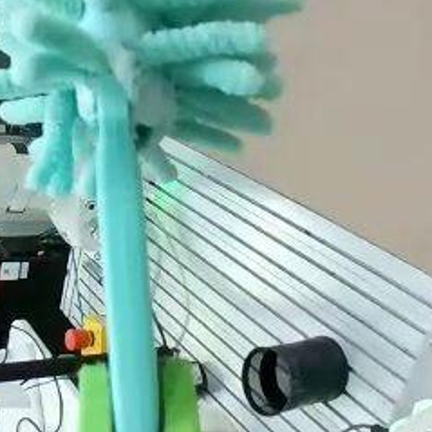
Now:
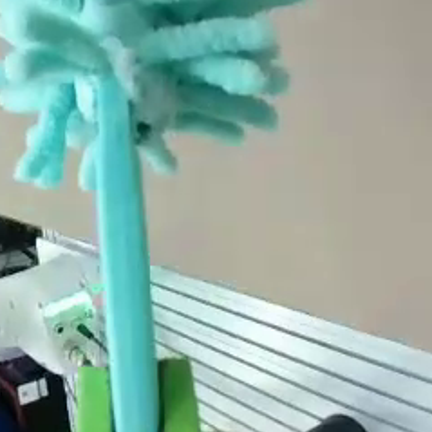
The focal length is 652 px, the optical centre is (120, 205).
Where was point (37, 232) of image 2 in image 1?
hidden
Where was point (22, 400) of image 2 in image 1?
[2, 276]
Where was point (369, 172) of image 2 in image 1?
[430, 133]
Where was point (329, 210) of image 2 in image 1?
[389, 153]
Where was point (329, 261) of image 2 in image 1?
[377, 191]
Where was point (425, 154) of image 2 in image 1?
out of view
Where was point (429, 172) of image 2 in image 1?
out of view
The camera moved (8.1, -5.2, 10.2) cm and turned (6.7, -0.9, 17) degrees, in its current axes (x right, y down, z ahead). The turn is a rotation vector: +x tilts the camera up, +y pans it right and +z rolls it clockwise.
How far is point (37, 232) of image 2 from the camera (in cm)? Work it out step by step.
In image 1: hidden, so can't triangulate
Estimated depth ≈ 259.6 cm
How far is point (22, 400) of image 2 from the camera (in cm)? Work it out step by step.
In image 1: (2, 276)
Lens distortion: too large to triangulate
Estimated depth ≈ 227.9 cm
